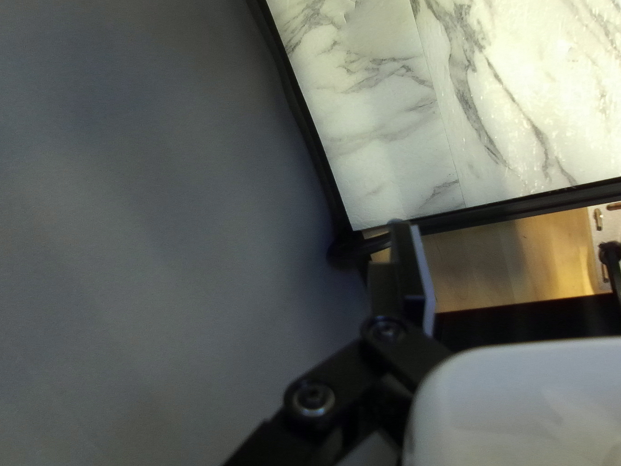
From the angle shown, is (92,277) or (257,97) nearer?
(92,277)

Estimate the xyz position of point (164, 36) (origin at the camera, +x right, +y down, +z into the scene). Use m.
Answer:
(-0.130, -0.175, 0.434)

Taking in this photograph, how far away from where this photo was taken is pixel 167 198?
40.1cm

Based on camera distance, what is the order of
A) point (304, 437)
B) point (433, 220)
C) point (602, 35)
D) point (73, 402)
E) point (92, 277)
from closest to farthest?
point (304, 437) < point (73, 402) < point (92, 277) < point (602, 35) < point (433, 220)

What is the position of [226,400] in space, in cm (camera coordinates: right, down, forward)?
(-7.4, 14.8, 41.8)

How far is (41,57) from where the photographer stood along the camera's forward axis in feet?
1.076

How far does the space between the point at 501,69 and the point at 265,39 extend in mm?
274

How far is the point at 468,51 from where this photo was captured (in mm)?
492

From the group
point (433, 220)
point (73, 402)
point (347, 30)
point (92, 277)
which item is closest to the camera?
point (73, 402)

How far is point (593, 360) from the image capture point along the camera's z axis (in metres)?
0.070

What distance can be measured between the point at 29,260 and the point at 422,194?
1.416ft

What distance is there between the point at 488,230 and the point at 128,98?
437 mm

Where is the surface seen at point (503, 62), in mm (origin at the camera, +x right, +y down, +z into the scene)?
(206, -182, 486)

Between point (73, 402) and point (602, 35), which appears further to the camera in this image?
point (602, 35)

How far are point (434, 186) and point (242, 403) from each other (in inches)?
13.33

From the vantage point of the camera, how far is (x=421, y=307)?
0.345 feet

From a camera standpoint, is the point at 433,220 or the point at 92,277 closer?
the point at 92,277

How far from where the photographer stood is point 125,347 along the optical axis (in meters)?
0.341

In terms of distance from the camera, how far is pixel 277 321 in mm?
506

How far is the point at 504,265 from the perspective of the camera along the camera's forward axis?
0.603 m

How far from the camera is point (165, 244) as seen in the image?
0.389 m

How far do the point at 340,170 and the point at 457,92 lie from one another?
0.174 m

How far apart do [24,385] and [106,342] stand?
56mm
